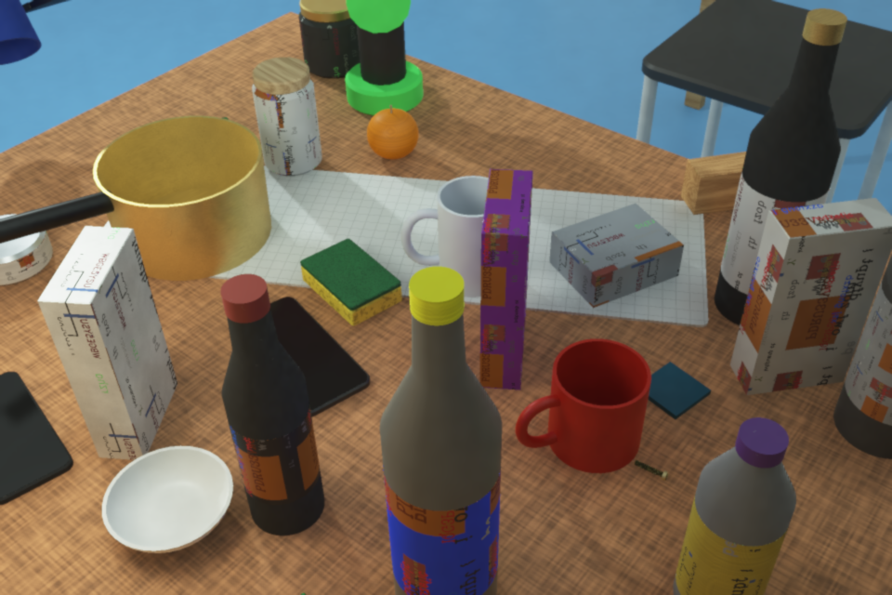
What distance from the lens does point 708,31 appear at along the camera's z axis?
196.8 cm

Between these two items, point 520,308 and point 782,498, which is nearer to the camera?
point 782,498

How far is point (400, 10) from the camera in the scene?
1151 millimetres

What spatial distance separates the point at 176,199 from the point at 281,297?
215 mm

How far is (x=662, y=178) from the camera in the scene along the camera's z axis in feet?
3.685

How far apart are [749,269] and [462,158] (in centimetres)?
40.2

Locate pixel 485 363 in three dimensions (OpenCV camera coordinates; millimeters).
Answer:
(35, 58, 854)

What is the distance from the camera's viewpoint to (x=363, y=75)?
48.56 inches

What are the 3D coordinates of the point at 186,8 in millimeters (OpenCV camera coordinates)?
(-851, -946, 3162)

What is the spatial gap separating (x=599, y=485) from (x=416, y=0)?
265.4 centimetres

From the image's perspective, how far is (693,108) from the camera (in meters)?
2.628

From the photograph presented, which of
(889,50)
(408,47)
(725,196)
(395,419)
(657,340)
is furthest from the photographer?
(408,47)

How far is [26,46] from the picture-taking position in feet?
3.904

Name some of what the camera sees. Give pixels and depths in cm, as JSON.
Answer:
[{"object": "tile", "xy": [675, 390], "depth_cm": 86.2}, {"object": "sponge", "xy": [351, 281], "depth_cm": 94.7}]

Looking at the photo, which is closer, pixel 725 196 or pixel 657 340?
pixel 657 340

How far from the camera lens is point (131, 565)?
742mm

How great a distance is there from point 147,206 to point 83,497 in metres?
0.287

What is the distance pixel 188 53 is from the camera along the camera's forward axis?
292.5 centimetres
